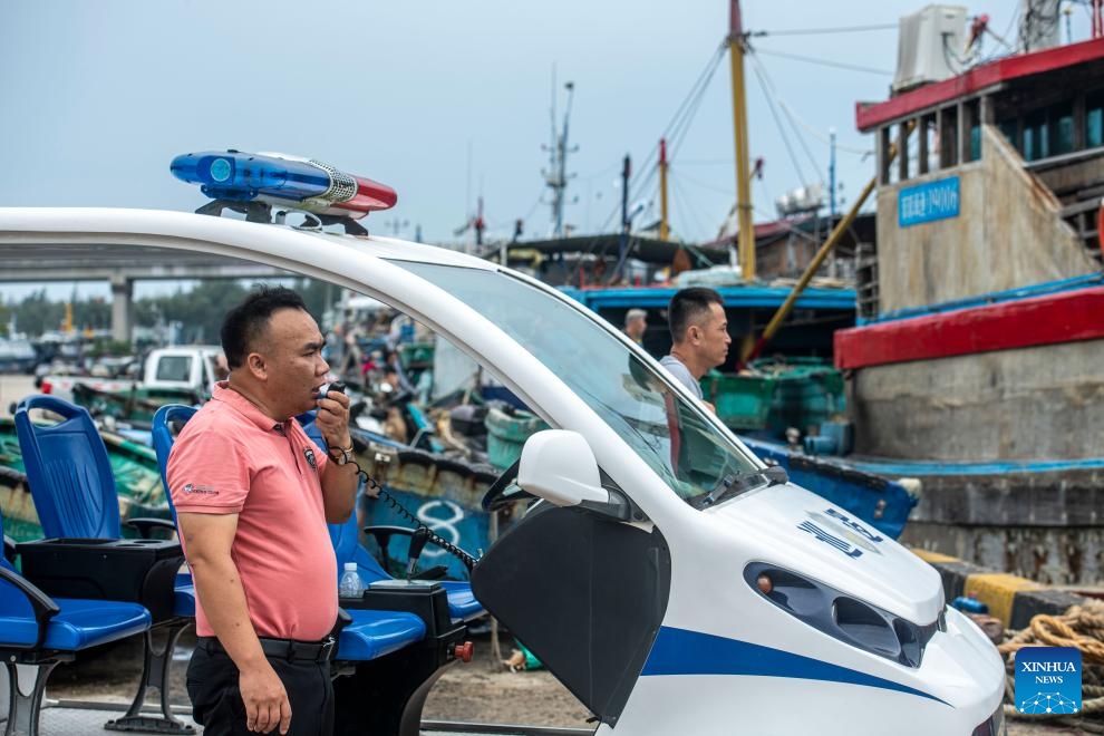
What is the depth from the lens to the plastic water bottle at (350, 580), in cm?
410.2
